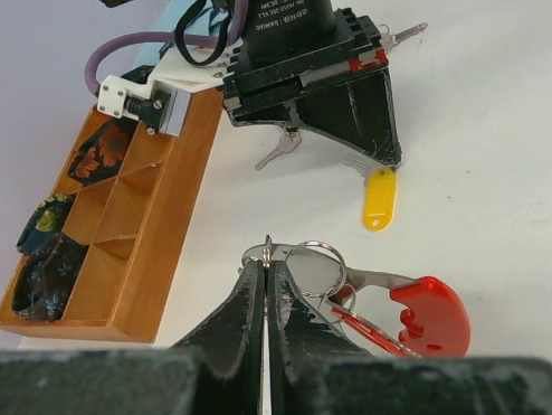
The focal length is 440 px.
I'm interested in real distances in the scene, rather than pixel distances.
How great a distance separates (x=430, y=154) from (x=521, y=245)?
92 millimetres

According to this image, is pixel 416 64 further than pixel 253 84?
Yes

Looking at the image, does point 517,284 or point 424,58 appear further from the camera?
point 424,58

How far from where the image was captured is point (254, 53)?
0.826 ft

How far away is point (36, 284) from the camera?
43.6 centimetres

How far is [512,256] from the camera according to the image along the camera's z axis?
0.240m

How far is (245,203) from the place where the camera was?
15.95 inches

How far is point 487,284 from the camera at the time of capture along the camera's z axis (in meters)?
0.241

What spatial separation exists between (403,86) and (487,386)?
352 mm

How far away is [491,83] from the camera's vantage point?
0.305 meters

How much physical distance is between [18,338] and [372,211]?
492mm

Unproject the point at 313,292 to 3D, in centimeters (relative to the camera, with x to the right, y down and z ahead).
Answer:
(1.3, 3.0, 15.3)

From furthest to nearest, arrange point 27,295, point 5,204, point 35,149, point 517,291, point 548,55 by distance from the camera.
point 35,149 > point 5,204 > point 27,295 > point 548,55 > point 517,291

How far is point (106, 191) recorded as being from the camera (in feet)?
1.692

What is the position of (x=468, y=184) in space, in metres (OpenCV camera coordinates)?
(0.123, -0.015, 0.278)

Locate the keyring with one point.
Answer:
(314, 264)

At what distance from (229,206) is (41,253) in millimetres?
210

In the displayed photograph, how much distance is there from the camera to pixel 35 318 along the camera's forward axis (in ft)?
1.387
